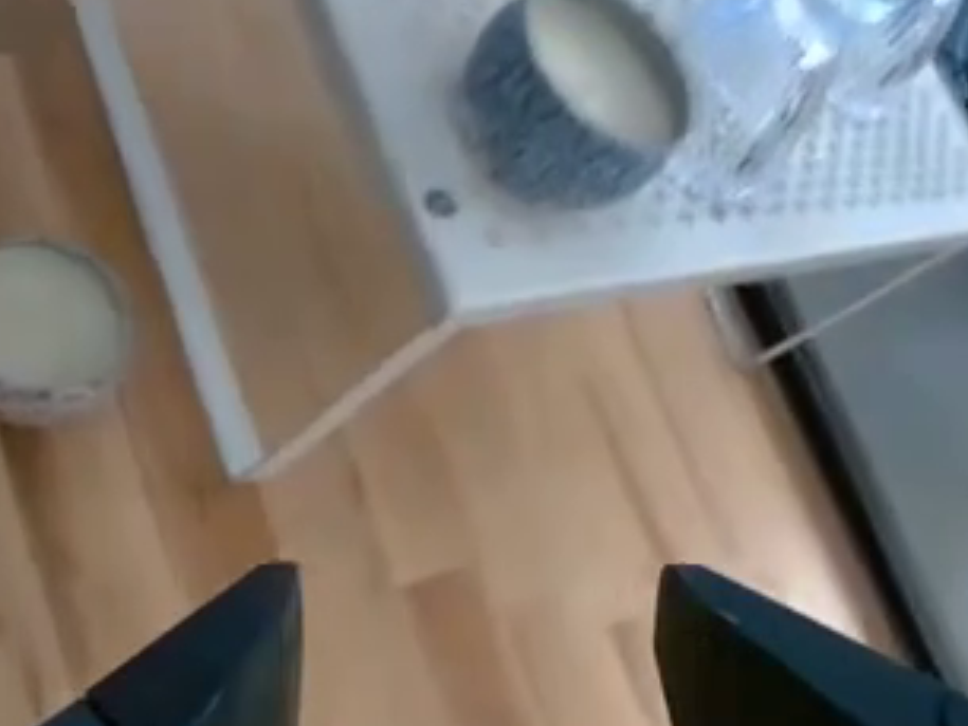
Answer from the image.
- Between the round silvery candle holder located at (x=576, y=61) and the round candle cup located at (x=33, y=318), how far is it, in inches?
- 7.5 in
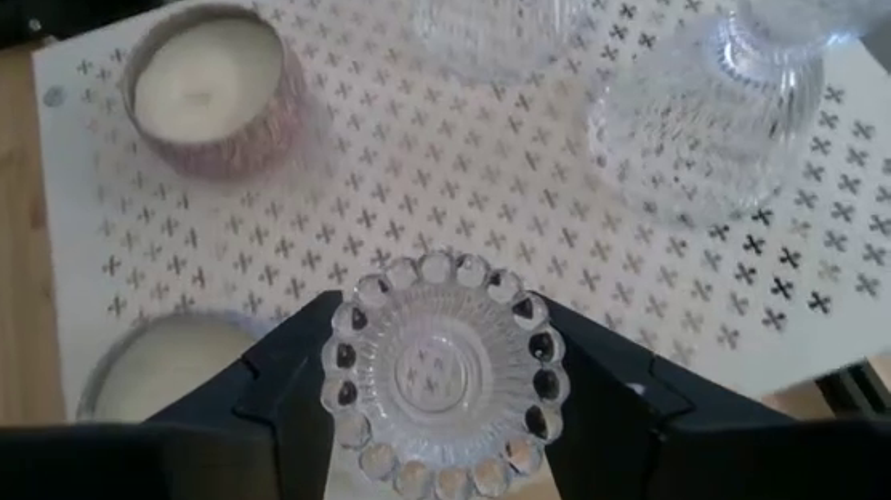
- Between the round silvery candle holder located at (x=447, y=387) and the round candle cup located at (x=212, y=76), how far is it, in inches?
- 5.8 in
